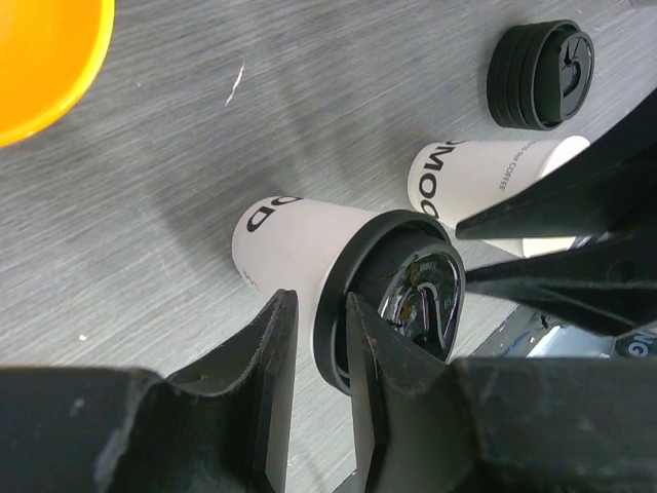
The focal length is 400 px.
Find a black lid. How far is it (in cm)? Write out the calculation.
Location: (541, 64)
Edge pixels: (539, 24), (539, 128)
Span in pixels = 128 - 24 = 104 px
Physical span ≈ 8.4 cm
Depth = focal length · physical span / span in pixels = 400 · 8.4 / 104 = 32.3 cm
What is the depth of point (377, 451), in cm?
6.8
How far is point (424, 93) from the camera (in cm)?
31.2
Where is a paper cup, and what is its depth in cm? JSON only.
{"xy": [302, 245], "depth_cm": 18.7}
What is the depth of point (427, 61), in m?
0.303
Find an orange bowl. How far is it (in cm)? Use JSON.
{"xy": [53, 40], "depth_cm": 13.9}
